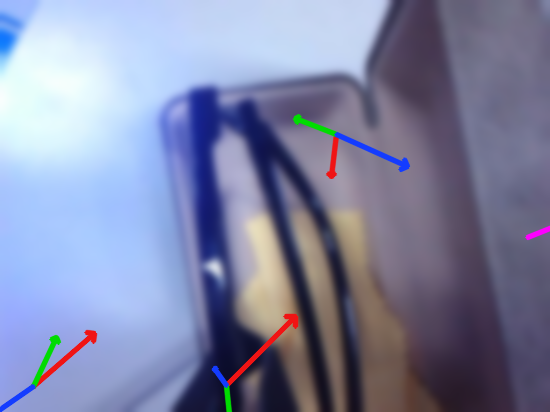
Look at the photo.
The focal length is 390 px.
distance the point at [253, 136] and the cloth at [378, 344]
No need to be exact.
8 cm
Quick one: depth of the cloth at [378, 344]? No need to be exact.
13 cm
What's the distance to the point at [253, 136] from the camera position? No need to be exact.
13 cm
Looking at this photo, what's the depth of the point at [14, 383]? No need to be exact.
12 cm
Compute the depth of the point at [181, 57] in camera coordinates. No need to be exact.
14 cm
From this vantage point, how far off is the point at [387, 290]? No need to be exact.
13 cm
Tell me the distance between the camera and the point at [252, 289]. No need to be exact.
13 cm
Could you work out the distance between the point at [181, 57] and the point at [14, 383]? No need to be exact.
12 cm
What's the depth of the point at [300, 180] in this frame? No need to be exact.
13 cm
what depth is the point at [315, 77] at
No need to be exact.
14 cm
